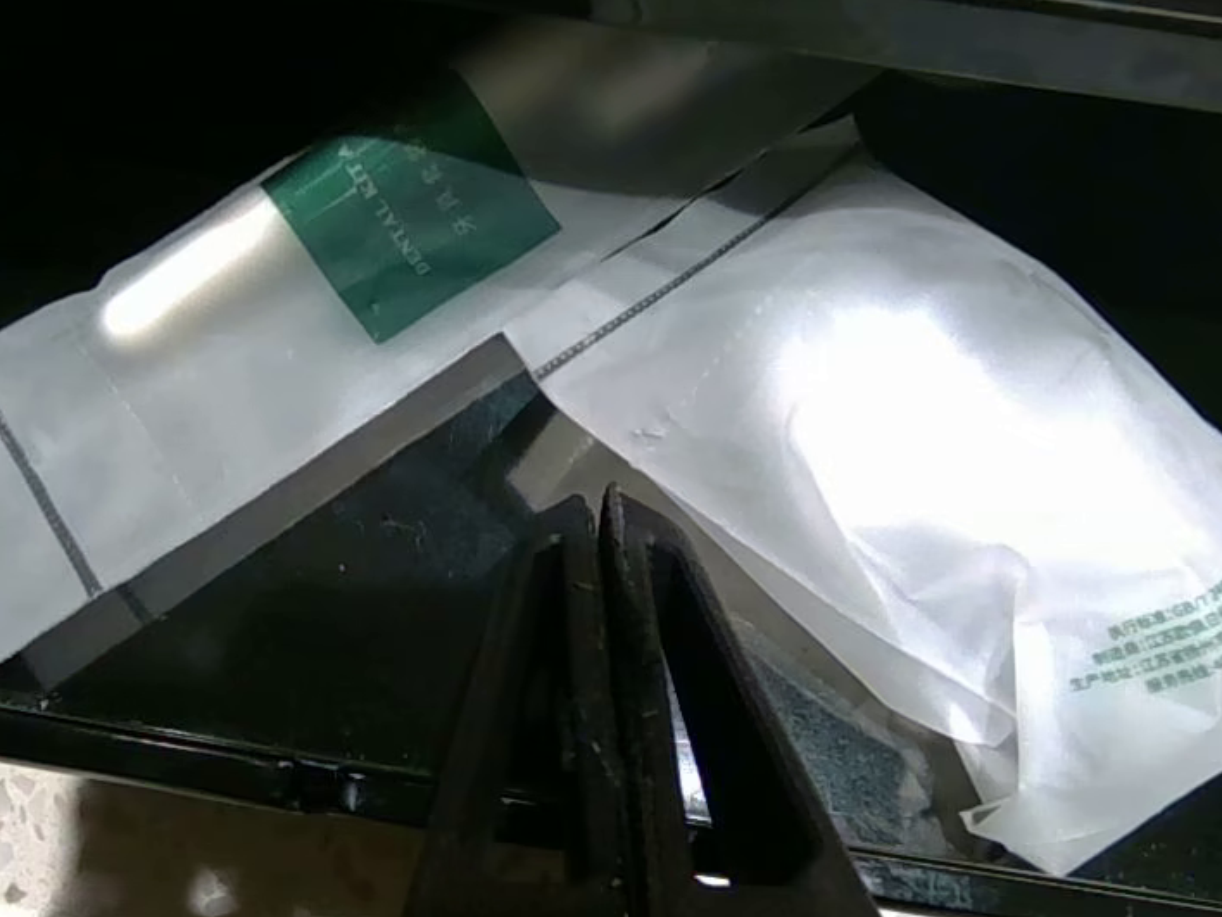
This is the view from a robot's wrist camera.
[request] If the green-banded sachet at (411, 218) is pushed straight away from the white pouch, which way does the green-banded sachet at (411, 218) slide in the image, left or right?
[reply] left
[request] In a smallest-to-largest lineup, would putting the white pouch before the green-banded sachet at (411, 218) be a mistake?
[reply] yes
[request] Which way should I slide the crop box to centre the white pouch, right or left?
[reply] right
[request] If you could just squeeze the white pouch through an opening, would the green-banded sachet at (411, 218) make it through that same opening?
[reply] yes
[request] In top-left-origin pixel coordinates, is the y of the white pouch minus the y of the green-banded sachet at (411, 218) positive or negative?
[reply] positive
